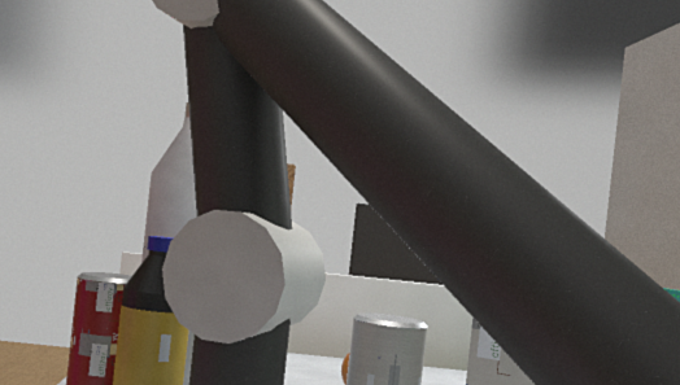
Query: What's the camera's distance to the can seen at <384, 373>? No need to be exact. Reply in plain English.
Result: 72 cm from the camera.
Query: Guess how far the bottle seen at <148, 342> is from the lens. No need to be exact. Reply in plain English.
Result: Close to 67 cm.
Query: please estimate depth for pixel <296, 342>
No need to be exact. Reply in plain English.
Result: I'd say 122 cm.
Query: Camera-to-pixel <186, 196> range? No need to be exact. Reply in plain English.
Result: Close to 75 cm.
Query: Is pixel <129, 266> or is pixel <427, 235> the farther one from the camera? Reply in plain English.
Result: The more distant is pixel <129, 266>.
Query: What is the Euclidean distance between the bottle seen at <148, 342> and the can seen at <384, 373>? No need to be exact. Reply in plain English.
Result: The distance is about 23 cm.
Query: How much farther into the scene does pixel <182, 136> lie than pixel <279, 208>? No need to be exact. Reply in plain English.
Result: 21 cm.
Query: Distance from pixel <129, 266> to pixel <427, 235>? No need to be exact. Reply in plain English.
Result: Around 88 cm.
